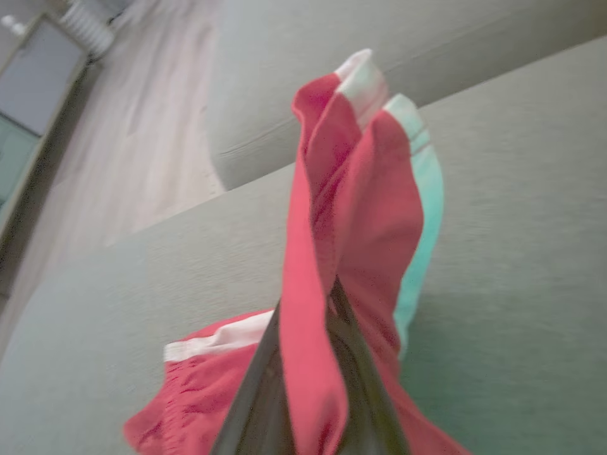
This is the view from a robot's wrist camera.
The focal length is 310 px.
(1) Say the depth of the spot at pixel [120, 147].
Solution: 162.8 centimeters
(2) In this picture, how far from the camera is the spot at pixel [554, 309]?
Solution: 15.2 centimeters
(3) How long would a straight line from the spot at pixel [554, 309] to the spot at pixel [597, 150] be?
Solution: 10.5 centimeters
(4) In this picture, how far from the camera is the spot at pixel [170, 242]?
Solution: 36.9 centimeters
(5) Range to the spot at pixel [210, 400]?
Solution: 18.3 centimeters
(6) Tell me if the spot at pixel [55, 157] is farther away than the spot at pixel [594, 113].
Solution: yes
